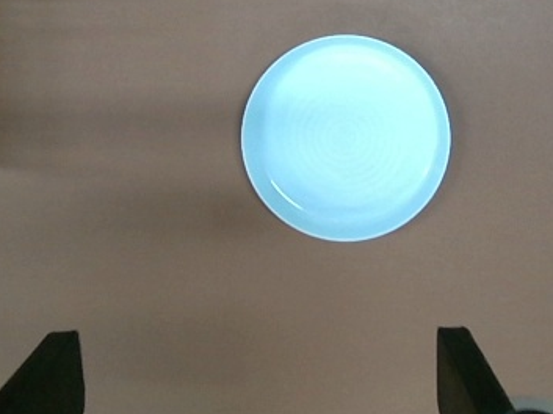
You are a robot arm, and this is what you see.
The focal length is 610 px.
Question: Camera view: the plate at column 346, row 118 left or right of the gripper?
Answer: right

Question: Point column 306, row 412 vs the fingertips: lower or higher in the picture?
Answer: Lower.

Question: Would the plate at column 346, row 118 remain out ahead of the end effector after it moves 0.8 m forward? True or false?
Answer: False.

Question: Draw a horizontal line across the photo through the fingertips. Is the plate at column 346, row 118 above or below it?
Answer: Above.

